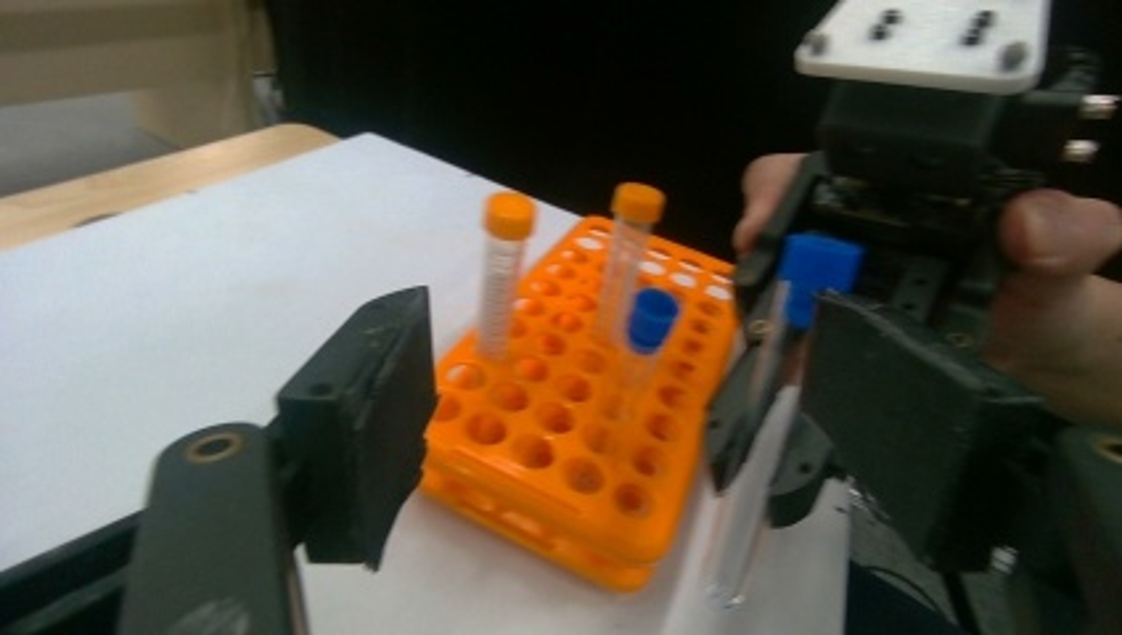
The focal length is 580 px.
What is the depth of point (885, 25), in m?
0.15
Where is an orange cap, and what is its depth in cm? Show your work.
Position in the image: (509, 218)
Edge pixels: (485, 215), (533, 215)
Span in the image = 533 - 485 = 48 px
Physical span ~ 1.9 cm
Distance from the camera = focal length * physical span / span in the image = 580 * 1.9 / 48 = 23.0 cm
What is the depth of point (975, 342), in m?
0.15
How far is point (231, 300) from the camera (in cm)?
34.6
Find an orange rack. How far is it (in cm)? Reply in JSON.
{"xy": [562, 477], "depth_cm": 22.9}
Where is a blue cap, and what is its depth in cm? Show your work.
Position in the image: (819, 265)
Edge pixels: (804, 326), (827, 236)
Span in the image = sqrt((827 - 804)**2 + (326 - 236)**2) = 93 px
Physical span ~ 2.2 cm
Distance from the camera = focal length * physical span / span in the image = 580 * 2.2 / 93 = 13.7 cm
